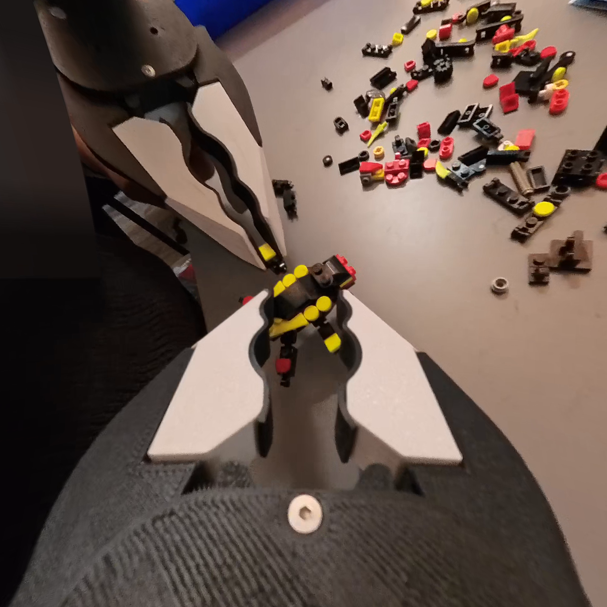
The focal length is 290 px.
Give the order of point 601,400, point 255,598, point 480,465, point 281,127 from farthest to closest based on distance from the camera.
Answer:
point 281,127, point 601,400, point 480,465, point 255,598

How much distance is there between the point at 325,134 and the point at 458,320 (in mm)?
195

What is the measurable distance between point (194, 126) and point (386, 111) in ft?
0.51

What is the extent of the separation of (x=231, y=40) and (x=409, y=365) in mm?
502

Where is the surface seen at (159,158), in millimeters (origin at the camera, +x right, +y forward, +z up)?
(-75, 154, 75)

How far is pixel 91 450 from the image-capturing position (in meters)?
0.06

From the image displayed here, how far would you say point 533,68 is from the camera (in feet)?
0.64

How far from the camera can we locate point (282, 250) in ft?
0.57

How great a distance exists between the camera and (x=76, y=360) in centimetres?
16.5

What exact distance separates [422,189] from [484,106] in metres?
0.07

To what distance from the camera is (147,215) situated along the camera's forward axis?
64.38 inches

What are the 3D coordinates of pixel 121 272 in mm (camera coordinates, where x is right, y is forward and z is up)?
(-141, 224, 24)

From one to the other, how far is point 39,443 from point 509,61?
0.36 m

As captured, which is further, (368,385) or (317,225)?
(317,225)

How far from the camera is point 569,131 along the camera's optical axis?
0.17 m

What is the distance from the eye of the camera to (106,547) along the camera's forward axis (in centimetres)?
4.4

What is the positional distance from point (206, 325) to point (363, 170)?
162 mm

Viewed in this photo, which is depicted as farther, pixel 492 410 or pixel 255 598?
pixel 492 410

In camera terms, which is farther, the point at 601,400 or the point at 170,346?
the point at 170,346

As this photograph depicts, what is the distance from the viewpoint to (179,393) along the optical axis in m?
0.08

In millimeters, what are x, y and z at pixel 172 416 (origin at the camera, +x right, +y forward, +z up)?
(-33, 70, -28)

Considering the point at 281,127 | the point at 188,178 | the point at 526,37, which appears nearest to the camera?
the point at 188,178

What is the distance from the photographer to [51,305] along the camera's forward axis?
0.17m
